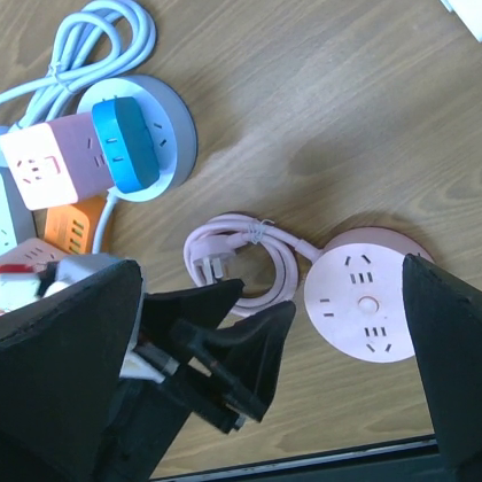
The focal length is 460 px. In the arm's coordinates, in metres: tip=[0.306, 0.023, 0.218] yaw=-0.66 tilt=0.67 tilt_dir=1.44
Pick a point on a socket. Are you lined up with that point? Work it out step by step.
Socket: pixel (9, 224)
Spot straight below the gripper: (381, 157)
Error right in the picture: about -0.358 m
Error up in the picture: about -0.083 m
Picture right, in the arm's axes = (cos(yaw), sin(yaw)) = (cos(-0.66), sin(-0.66)) = (0.790, -0.613)
Picture up, in the arm's axes = (-sin(yaw), cos(yaw)) = (0.613, 0.790)
Move = error right * picture right + error up * picture up = -0.358 * (0.790, -0.613) + (-0.083) * (0.613, 0.790) = (-0.334, 0.154) m
New position = tip + move = (0.306, 0.023) + (-0.334, 0.154) = (-0.028, 0.177) m
Length of the move = sqrt((-0.334)^2 + 0.154^2) = 0.368 m
Lined up (within 0.02 m)? 0.368 >= 0.02, so no
